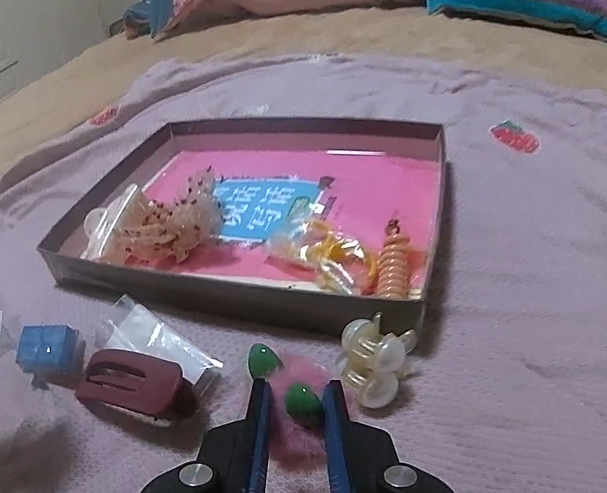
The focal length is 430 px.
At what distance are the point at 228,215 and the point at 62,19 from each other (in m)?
2.734

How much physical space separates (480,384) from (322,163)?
26.3cm

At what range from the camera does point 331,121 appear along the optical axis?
40.4 cm

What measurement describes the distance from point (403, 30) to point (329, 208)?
2.376 feet

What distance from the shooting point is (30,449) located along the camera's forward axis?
19.9cm

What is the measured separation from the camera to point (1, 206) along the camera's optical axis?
44.1 centimetres

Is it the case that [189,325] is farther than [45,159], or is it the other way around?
[45,159]

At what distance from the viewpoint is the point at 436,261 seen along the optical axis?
0.282 metres

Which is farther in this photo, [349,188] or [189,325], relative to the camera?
[349,188]

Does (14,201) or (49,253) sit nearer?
(49,253)

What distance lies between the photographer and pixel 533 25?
35.52 inches

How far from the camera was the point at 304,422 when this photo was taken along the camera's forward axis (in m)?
0.114

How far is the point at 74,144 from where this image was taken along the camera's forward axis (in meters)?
0.520

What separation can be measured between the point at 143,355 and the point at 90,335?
3.43 inches

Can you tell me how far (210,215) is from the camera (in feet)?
0.992

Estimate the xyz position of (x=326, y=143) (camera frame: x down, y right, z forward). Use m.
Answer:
(-0.104, 0.023, 0.416)

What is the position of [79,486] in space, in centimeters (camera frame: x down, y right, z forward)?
(12.9, -12.4, 18.2)

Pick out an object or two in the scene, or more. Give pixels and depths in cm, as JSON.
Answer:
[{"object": "pink pom-pom clip", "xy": [300, 416], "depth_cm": 11.2}, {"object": "tray", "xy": [231, 305], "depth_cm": 25.4}]
